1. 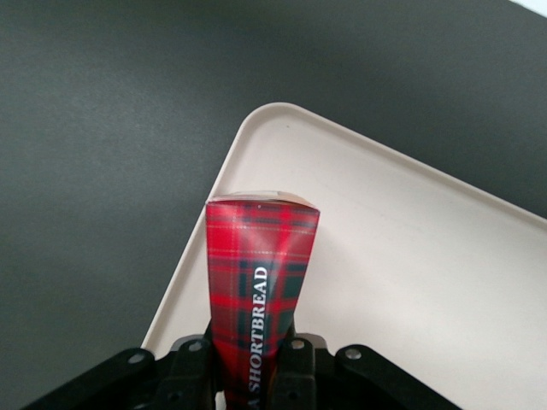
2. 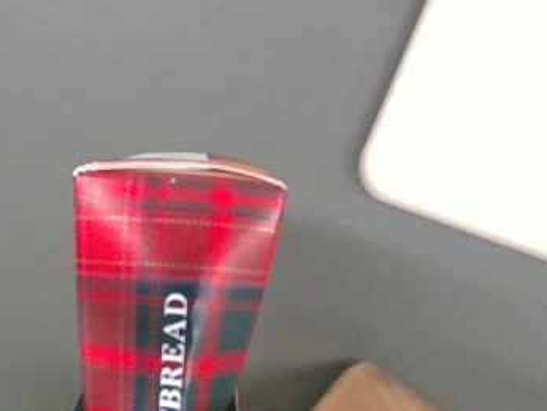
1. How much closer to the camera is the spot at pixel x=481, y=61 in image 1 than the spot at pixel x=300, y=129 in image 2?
0.237 m
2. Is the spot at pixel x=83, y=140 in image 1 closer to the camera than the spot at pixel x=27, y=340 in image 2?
yes
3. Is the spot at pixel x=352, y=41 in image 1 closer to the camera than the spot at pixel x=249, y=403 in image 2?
yes
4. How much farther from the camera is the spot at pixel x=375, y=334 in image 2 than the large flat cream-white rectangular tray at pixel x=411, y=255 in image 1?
0.318 m
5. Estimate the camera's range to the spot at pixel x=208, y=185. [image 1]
0.258 m
